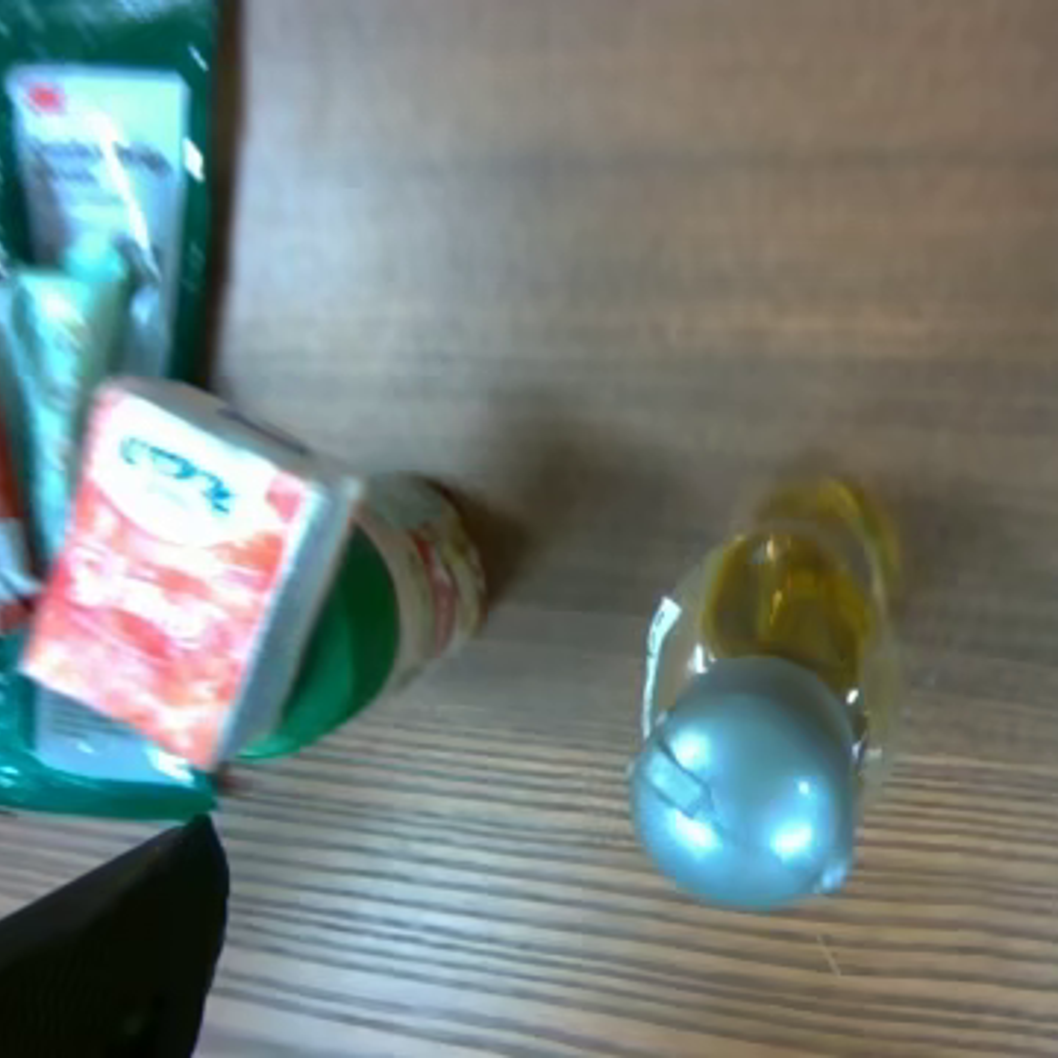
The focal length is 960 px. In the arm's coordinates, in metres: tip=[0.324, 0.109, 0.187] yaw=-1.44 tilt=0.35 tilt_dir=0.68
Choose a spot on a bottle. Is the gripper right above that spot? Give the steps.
Bottle: pixel (771, 686)
Where the gripper would land: (714, 756)
Gap right in the image: about 0.007 m
Gap up in the image: about 0.008 m
Image right, in the arm's axes = (cos(yaw), sin(yaw)) = (cos(-1.44), sin(-1.44)) = (0.130, -0.991)
Image up, in the arm's axes = (-sin(yaw), cos(yaw)) = (0.991, 0.130)
Move = gap right * image right + gap up * image up = 0.007 * (0.130, -0.991) + 0.008 * (0.991, 0.130) = (0.009, -0.006) m
New position = tip + move = (0.324, 0.109) + (0.009, -0.006) = (0.333, 0.103) m
Distance to move = sqrt(0.009^2 + (-0.006)^2) = 0.011 m
Lined up (within 0.02 m)? 0.011 < 0.02, so yes
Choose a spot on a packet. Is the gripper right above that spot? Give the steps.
Packet: pixel (210, 527)
Where the gripper would land: (714, 756)
Gap right in the image: about -0.116 m
Gap up in the image: about 0.021 m
Image right, in the arm's axes = (cos(yaw), sin(yaw)) = (cos(-1.44), sin(-1.44)) = (0.130, -0.991)
Image up, in the arm's axes = (-sin(yaw), cos(yaw)) = (0.991, 0.130)
Move = gap right * image right + gap up * image up = -0.116 * (0.130, -0.991) + 0.021 * (0.991, 0.130) = (0.006, 0.118) m
New position = tip + move = (0.324, 0.109) + (0.006, 0.118) = (0.330, 0.227) m
Distance to move = sqrt(0.006^2 + 0.118^2) = 0.118 m
Lined up (within 0.02 m)? 0.118 >= 0.02, so no
